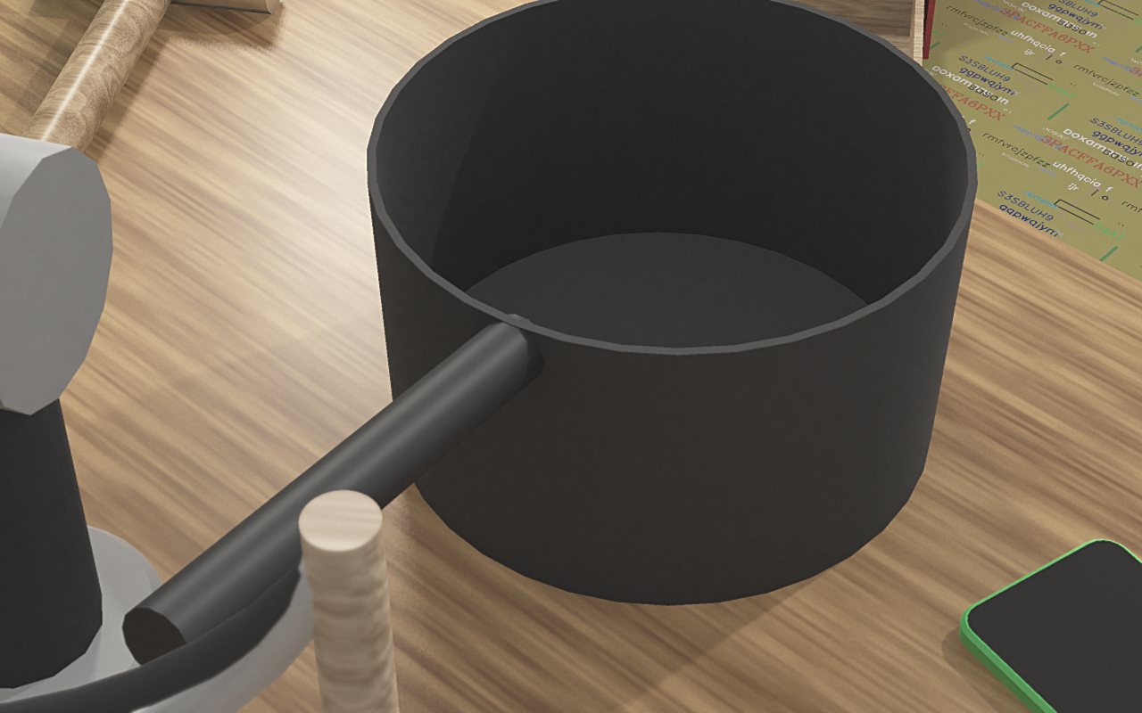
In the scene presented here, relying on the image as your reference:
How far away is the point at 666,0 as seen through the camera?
0.808 m

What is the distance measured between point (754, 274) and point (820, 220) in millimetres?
34

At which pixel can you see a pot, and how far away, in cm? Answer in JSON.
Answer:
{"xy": [647, 241], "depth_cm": 87.3}

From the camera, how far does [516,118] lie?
0.822 m

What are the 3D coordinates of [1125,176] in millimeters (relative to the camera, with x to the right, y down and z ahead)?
(504, -163, 2028)

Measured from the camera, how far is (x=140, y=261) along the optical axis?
34.31 inches

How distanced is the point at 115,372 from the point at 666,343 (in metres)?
0.204

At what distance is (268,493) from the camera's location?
77.8cm

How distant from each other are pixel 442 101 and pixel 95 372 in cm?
16.6

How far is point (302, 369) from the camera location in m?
0.825

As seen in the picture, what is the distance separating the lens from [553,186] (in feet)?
2.794

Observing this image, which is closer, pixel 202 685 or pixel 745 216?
pixel 202 685

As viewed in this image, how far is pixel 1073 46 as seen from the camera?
2182 mm

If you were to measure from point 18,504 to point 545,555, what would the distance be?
0.185m

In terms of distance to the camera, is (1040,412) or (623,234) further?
(623,234)

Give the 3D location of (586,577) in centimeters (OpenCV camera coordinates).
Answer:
(0.5, 7.3, 73.6)

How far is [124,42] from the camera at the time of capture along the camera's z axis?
946mm

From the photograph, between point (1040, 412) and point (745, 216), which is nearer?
point (1040, 412)
